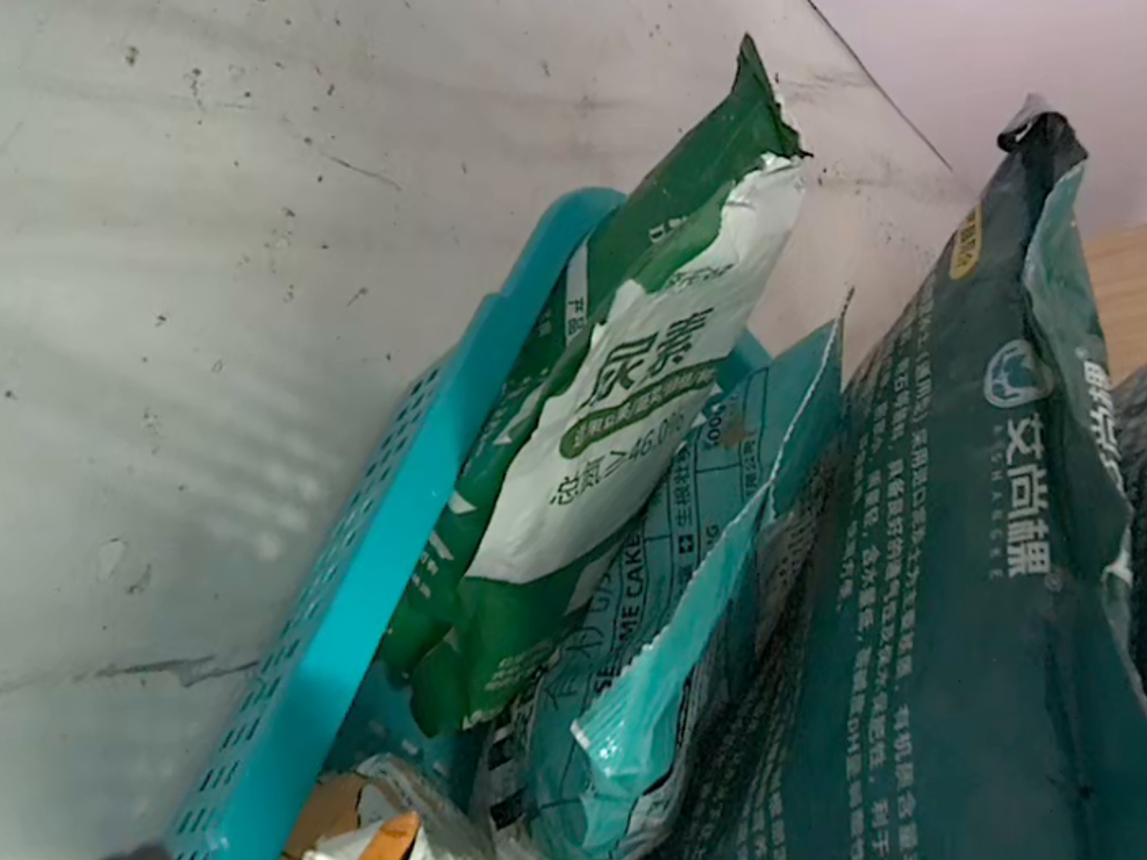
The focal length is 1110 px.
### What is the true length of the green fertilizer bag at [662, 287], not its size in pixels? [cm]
About 21.7 cm.

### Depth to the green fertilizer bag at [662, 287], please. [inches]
That's 9.6 in.

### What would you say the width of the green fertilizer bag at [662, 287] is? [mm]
Something like 51 mm.

